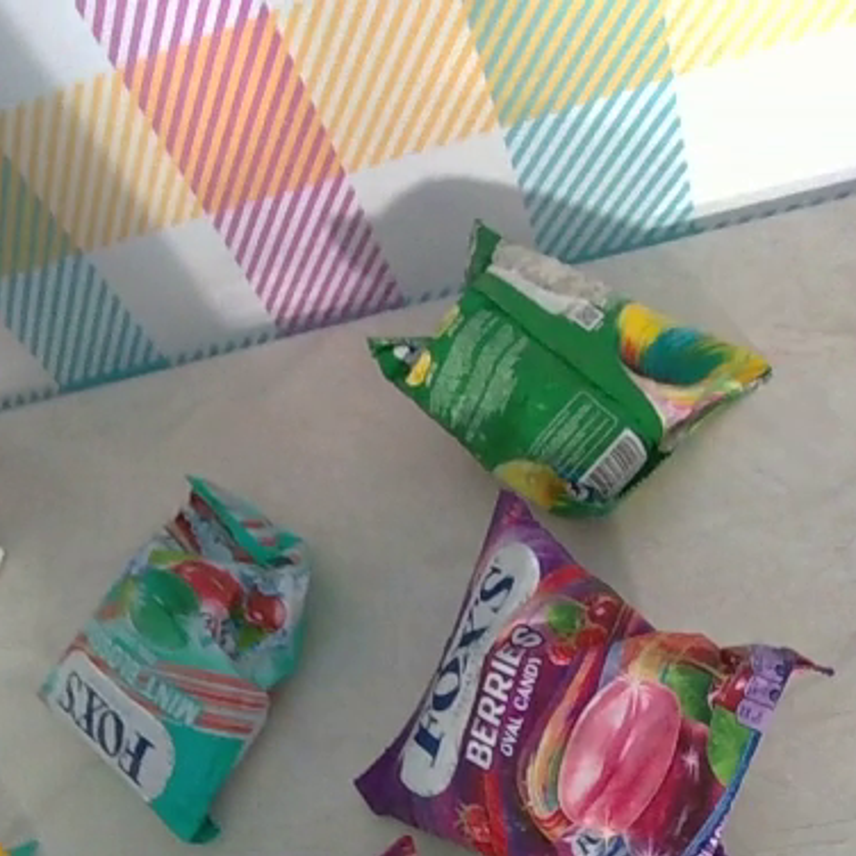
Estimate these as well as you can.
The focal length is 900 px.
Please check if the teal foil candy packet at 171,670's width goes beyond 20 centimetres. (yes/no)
No.
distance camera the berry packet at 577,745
28 centimetres.
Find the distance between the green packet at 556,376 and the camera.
38 centimetres.
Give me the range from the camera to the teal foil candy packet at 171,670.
38 centimetres.
